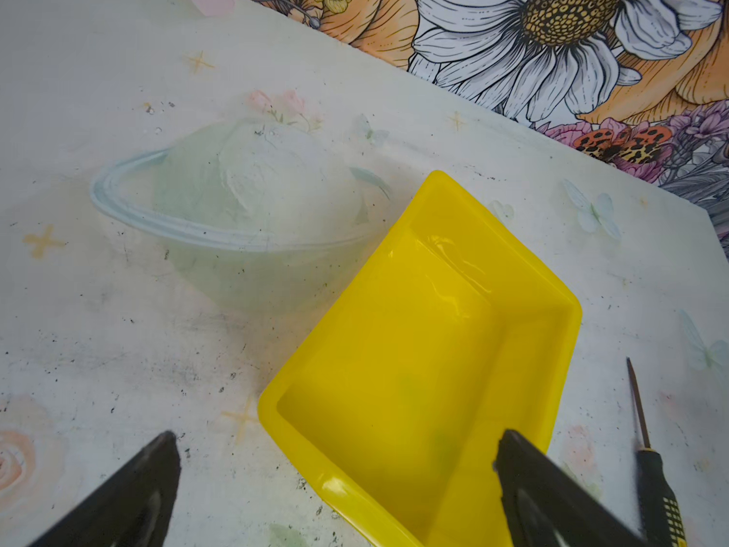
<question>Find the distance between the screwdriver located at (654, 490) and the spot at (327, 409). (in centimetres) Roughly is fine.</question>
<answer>Straight line: 34cm.</answer>
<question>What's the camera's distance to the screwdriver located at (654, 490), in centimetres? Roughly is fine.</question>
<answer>34cm, roughly.</answer>
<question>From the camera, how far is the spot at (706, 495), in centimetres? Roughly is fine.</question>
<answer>Around 37cm.</answer>
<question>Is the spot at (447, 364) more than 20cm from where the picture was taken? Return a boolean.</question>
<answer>true</answer>
